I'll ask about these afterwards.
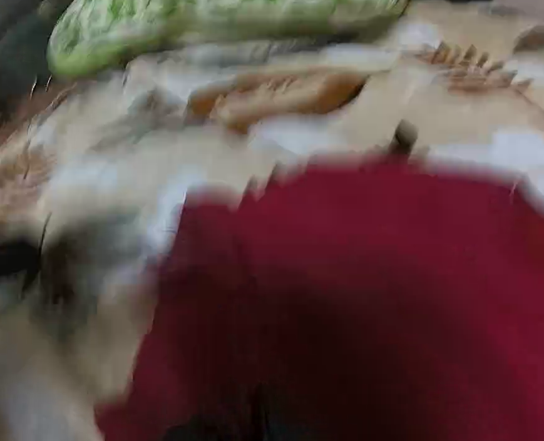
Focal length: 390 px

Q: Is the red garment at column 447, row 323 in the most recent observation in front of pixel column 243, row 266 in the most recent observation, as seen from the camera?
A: Yep.
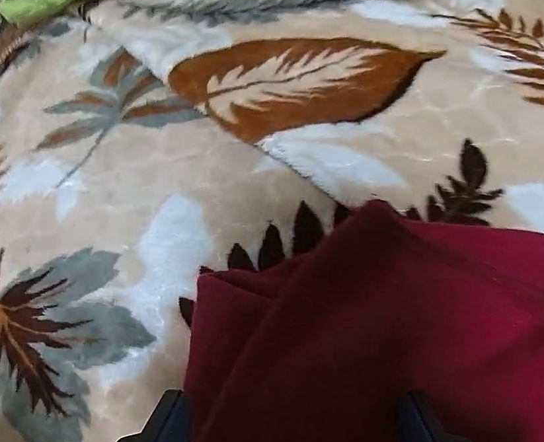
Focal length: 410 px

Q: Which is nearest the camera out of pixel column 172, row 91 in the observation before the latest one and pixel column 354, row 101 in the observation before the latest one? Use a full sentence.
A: The nearer one is pixel column 354, row 101 in the observation before the latest one.
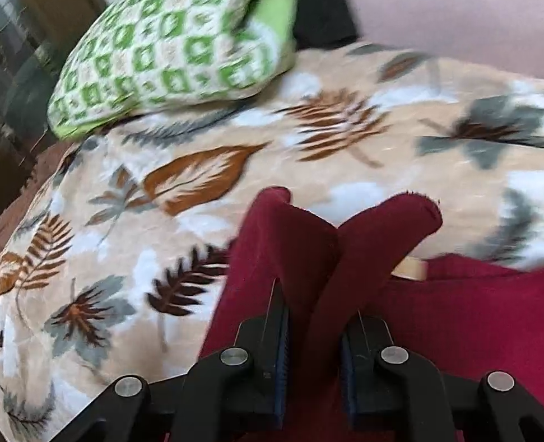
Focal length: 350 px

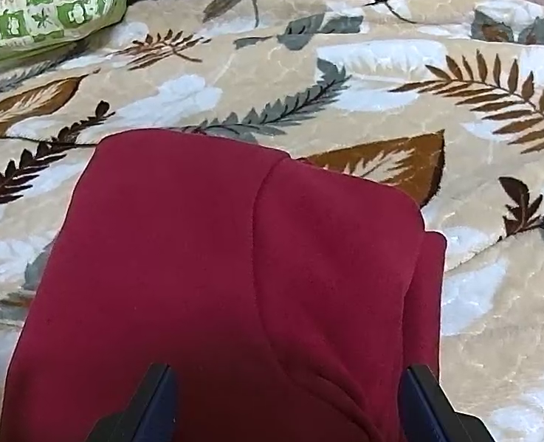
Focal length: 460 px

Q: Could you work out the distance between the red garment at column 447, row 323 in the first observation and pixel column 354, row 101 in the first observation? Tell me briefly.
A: Somewhere around 20.3 cm.
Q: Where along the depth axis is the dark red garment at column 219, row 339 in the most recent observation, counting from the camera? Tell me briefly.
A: 17.9 cm.
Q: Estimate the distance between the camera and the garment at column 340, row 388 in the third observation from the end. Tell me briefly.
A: Roughly 11.7 cm from the viewpoint.
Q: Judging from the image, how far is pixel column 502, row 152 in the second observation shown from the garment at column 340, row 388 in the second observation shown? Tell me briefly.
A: approx 15.4 cm
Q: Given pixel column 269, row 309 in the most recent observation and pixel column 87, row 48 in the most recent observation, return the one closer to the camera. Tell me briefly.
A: pixel column 269, row 309 in the most recent observation
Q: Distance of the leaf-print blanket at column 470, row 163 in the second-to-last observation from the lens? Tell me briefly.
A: I'd estimate 26.0 cm.
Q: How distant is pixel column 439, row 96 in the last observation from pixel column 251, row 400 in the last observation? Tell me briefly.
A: ~33.1 cm
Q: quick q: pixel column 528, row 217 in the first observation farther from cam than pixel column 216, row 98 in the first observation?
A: Nope.
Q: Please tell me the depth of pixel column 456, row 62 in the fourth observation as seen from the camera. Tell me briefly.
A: Close to 40.5 cm.
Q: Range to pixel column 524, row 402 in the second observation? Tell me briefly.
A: About 10.3 cm from the camera.
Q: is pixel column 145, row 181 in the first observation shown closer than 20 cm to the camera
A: Nope.
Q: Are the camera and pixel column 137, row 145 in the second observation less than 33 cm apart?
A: Yep.
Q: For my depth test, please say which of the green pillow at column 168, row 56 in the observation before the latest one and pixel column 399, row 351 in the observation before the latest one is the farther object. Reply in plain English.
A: The green pillow at column 168, row 56 in the observation before the latest one.
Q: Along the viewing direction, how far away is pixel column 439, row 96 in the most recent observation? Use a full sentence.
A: Pixel column 439, row 96 in the most recent observation sits about 38.5 cm away.
